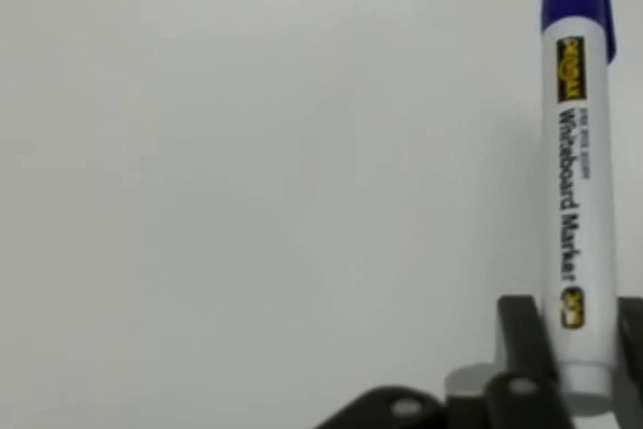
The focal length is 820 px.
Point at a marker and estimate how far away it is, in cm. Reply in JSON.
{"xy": [577, 25], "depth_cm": 18.8}
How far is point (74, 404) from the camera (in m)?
0.329
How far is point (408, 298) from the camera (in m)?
0.310
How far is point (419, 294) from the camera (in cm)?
31.0
